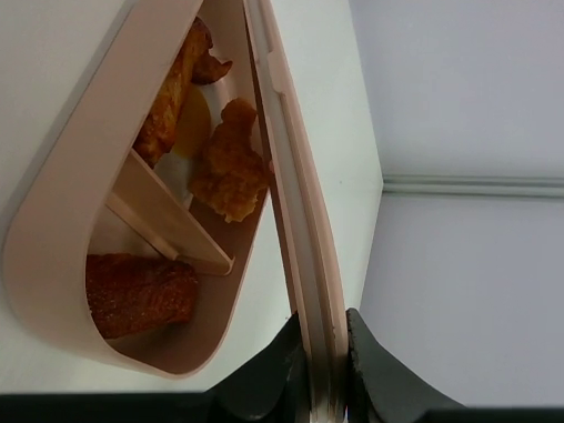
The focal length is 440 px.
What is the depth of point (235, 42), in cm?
24.3
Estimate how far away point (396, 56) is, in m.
0.583
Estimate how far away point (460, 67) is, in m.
0.579
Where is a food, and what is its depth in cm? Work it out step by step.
Location: (137, 294)
Edges: (141, 258), (141, 331)
Apparent size = 331 - 258 = 73 px
Real size ≈ 3.3 cm
Depth = focal length · real size / apparent size = 440 · 3.3 / 73 = 19.9 cm
